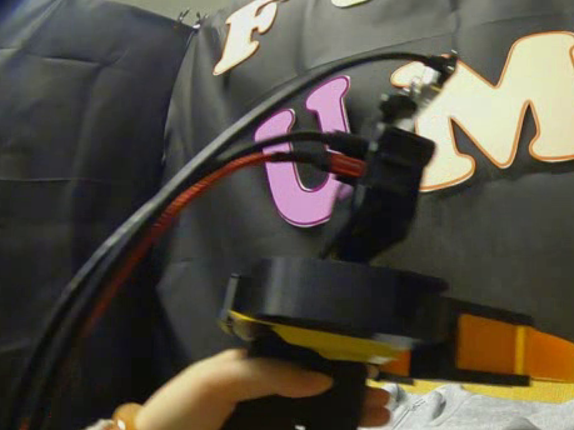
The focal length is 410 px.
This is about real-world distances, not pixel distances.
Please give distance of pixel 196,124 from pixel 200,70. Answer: 23 centimetres
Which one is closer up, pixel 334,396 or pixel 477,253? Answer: Pixel 334,396
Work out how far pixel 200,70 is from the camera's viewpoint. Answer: 124 centimetres
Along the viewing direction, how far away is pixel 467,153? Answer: 64 centimetres
